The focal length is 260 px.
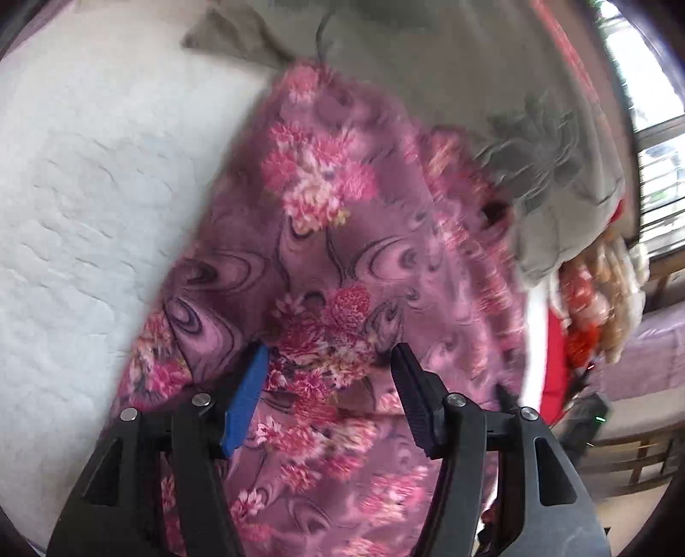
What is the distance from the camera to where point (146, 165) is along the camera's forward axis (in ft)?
0.375

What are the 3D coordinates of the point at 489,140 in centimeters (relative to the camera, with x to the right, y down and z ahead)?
(16.2, -14.3, 20.6)

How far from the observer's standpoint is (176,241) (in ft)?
0.392

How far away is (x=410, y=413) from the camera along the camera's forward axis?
0.086m

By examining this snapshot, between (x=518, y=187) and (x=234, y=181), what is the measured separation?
0.992 feet

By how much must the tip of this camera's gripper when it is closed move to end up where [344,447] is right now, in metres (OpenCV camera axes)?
(0.008, 0.063, 0.002)

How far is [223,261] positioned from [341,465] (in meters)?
0.131

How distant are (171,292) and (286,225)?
0.202 ft

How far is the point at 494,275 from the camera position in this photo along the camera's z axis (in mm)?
226

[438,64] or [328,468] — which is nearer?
[328,468]

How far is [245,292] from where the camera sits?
11.5 centimetres

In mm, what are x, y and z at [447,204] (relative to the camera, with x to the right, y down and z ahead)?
(101, -66, 208)

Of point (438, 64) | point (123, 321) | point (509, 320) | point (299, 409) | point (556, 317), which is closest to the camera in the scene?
point (123, 321)

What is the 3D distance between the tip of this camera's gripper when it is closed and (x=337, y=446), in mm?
61

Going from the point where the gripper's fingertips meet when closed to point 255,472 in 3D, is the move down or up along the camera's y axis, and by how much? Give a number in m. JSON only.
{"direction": "down", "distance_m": 0.065}

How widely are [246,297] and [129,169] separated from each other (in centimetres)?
10.5

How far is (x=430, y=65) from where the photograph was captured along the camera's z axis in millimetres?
158

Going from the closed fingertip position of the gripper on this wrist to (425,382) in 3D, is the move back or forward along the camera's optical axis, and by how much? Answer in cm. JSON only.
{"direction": "back", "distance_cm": 4.5}

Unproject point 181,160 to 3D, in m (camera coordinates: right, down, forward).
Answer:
(-0.088, -0.071, 0.127)

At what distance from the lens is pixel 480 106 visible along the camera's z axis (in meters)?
0.181

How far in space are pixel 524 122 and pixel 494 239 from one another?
0.143 metres

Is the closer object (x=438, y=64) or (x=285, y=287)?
(x=285, y=287)

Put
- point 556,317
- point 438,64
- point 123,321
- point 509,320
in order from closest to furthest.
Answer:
point 123,321, point 438,64, point 509,320, point 556,317

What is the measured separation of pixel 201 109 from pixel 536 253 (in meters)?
0.462

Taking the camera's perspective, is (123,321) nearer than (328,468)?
Yes

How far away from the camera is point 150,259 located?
0.362ft

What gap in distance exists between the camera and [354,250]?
11.9cm
